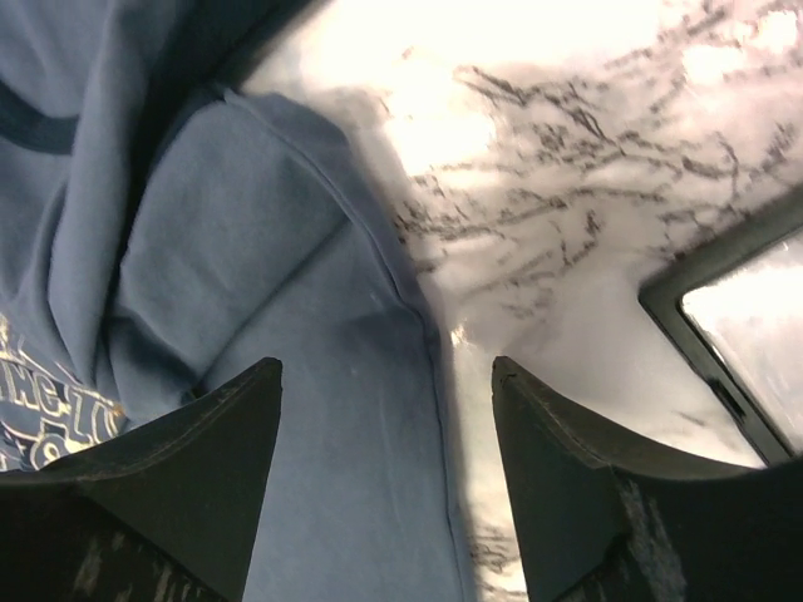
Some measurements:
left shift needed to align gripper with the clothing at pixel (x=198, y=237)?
Yes.

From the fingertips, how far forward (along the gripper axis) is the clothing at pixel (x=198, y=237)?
About 26 millimetres.

